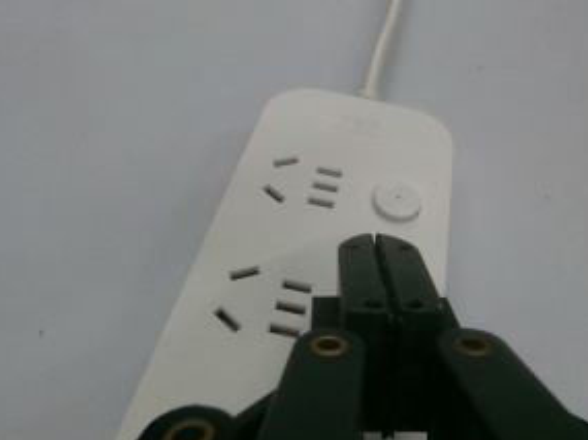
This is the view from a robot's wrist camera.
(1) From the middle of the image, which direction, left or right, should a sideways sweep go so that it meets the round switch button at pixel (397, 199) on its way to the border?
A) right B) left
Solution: A
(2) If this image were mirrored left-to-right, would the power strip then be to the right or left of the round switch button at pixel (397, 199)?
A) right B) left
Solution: A
